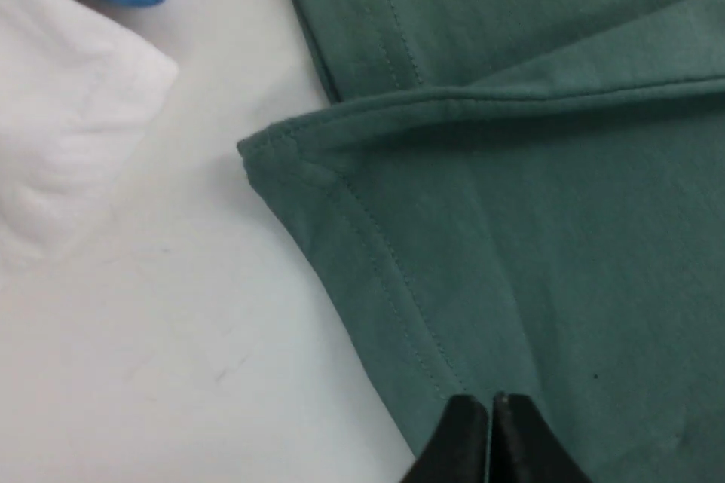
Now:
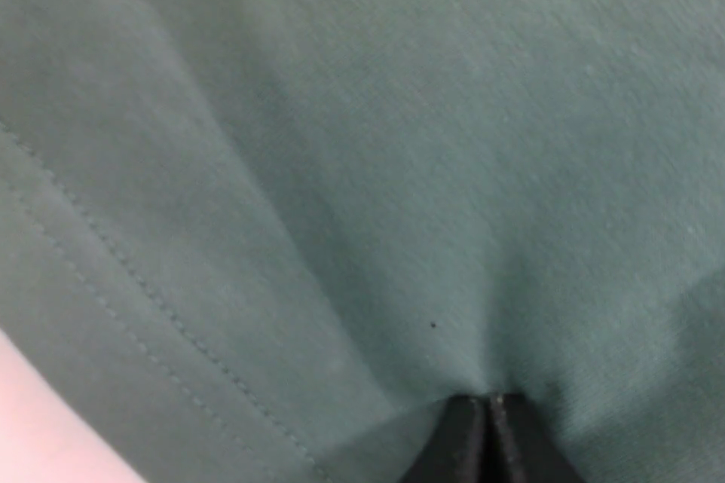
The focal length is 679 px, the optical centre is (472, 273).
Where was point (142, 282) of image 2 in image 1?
[423, 316]
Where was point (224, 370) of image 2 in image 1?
[463, 374]
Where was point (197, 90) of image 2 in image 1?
[475, 209]
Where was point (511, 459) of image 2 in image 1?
on the gripper
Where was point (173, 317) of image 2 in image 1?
[438, 339]
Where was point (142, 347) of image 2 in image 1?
[419, 354]
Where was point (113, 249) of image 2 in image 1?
[410, 295]
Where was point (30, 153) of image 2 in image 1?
[374, 235]
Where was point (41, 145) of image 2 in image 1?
[381, 231]
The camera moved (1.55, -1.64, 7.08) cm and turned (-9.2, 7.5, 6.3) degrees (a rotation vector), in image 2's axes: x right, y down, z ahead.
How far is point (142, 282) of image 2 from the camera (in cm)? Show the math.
Same point in image 1: (423, 316)
Lens distortion: small
With the camera's turn undone = (423, 316) rotated by (9.2, -7.5, -6.3) degrees = (331, 217)
Parallax in x = 331 - 142 = 189 px
Pixels from centre = 331 - 472 = -141 px
Depth = (focal length × move right - pixels from centre × move ahead) / parallax = (679 × 1.55 - (-141) × 7.08) / 189 = (1052.45 - (-998.28)) / 189 = 2050.73 / 189 = 10.9 cm
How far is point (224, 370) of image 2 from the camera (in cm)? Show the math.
Same point in image 1: (463, 374)
Lens distortion: small
With the camera's turn undone = (463, 374) rotated by (9.2, -7.5, -6.3) degrees = (379, 270)
Parallax in x = 379 - 224 = 155 px
Pixels from centre = 379 - 472 = -93 px
Depth = (focal length × move right - pixels from centre × move ahead) / parallax = (679 × 1.55 - (-93) × 7.08) / 155 = (1052.45 - (-658.44)) / 155 = 1710.89 / 155 = 11.0 cm
